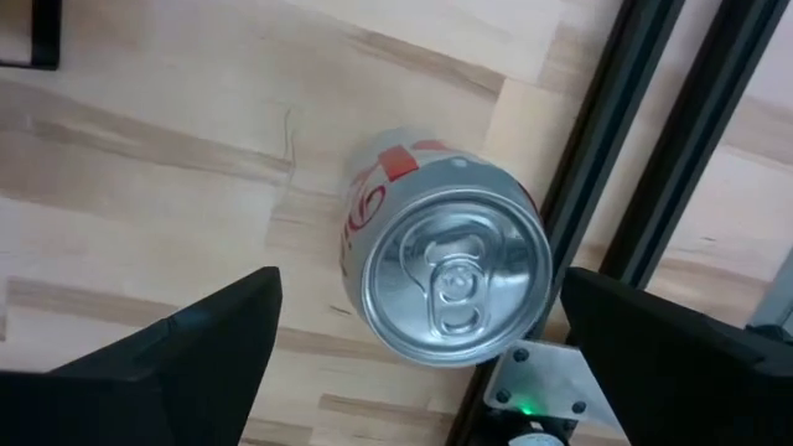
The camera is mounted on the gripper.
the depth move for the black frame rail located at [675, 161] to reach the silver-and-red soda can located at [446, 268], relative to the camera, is closer
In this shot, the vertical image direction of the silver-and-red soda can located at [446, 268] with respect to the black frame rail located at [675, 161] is down.
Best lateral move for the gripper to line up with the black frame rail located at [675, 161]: right.
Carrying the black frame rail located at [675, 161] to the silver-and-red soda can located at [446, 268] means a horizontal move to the left in the frame.
